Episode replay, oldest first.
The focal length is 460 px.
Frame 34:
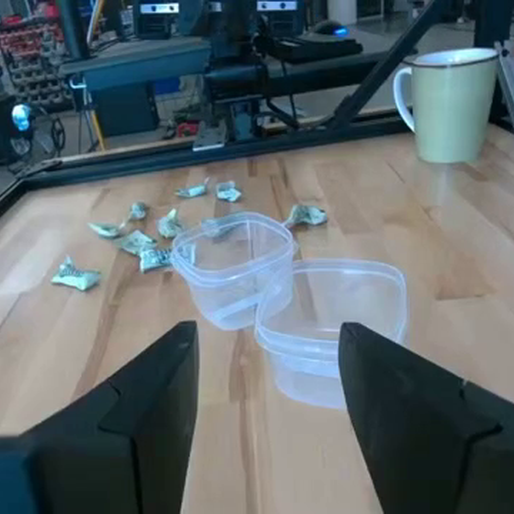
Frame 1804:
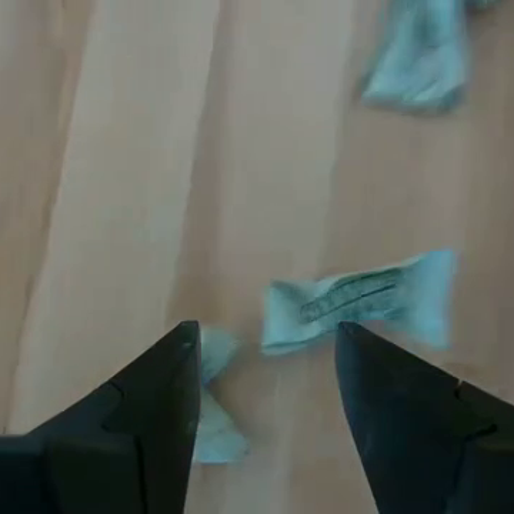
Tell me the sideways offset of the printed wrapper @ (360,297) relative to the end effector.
3.0 cm right.
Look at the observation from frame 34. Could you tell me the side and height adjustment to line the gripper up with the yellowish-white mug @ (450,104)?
19.8 cm right, 4.6 cm up.
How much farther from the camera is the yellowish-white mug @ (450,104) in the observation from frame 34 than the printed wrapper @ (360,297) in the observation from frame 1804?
29.4 cm.
